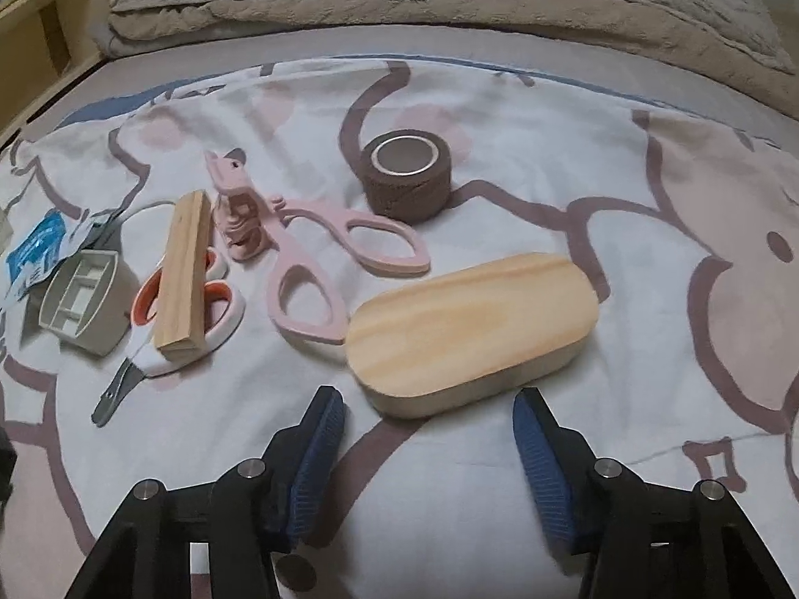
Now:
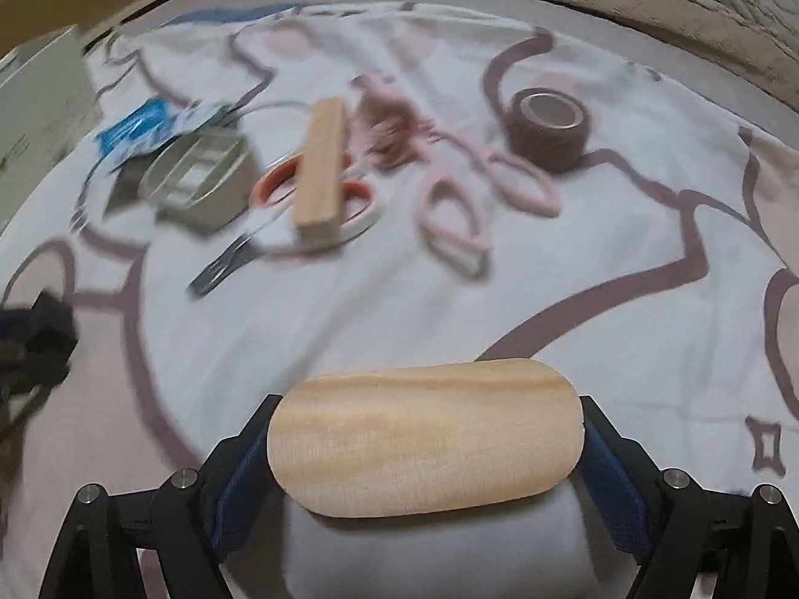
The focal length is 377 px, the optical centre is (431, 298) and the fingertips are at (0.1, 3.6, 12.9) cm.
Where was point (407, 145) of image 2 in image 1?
[262, 231]
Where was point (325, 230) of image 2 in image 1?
[187, 347]
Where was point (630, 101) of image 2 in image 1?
[502, 115]
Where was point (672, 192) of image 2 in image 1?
[556, 210]
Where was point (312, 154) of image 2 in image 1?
[171, 264]
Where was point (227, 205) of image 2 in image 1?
[110, 329]
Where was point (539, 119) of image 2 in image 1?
[389, 170]
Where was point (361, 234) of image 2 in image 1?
[228, 338]
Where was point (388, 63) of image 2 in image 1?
[248, 137]
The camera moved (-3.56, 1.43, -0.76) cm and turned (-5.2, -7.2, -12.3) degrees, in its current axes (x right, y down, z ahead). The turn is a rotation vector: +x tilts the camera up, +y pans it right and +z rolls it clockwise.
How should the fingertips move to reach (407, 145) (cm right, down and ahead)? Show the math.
Match in image 1: (262, 231)
Lens distortion: too large to triangulate
Depth by eye: about 16.0 cm
Right of the camera: about -1.1 cm
Down from the camera: about -7.0 cm
From the fingertips = (right, down, depth) - fingertips = (-1.1, -7.0, 16.0) - (0.1, 3.6, 12.9) = (-1.2, -10.6, 3.1) cm
Would closing now pinch that exact spot? no
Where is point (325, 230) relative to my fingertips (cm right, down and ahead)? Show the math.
Match in image 1: (187, 347)
Lens distortion: too large to triangulate
Depth by eye: about 13.5 cm
Right of the camera: about -4.0 cm
Down from the camera: about -2.6 cm
From the fingertips = (right, down, depth) - fingertips = (-4.0, -2.6, 13.5) - (0.1, 3.6, 12.9) = (-4.1, -6.2, 0.6) cm
Would closing now pinch that exact spot? no
